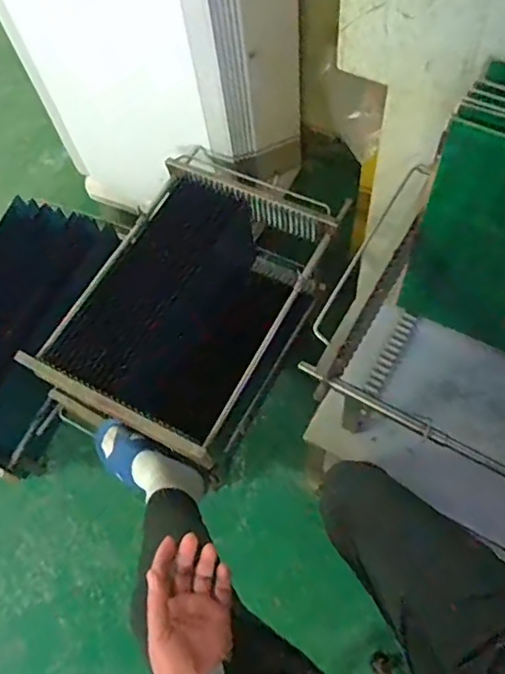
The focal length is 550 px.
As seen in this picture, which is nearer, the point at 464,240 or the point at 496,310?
the point at 464,240

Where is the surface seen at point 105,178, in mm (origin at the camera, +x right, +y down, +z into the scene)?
(-444, -477, 1662)

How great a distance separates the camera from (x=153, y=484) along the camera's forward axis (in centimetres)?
107.5

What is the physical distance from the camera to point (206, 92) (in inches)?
45.94

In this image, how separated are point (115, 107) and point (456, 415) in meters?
1.15

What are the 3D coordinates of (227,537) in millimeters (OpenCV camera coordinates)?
(-57, 461, 1290)

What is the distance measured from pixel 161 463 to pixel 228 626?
517mm

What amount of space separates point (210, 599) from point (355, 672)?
748 mm

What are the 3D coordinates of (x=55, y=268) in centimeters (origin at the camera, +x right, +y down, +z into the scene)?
(-51.9, -18.0, 146.1)

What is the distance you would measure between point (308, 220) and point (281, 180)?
53.9cm

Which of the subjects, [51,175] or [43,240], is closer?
[43,240]

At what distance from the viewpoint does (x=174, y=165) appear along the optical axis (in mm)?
1243

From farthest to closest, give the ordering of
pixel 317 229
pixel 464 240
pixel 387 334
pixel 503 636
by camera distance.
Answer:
pixel 317 229 → pixel 387 334 → pixel 464 240 → pixel 503 636

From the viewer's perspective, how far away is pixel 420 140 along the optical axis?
85.4 centimetres

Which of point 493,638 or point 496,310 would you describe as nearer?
point 493,638

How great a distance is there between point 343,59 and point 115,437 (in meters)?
0.83

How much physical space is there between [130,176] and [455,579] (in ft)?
4.58

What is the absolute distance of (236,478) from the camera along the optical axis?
4.399 feet

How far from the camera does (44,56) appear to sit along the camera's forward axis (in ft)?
4.40

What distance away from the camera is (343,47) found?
80.4 cm

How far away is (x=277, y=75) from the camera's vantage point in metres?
1.53

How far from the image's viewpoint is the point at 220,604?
24.38 inches

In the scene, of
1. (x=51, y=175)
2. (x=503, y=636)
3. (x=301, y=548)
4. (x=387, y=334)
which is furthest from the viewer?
(x=51, y=175)
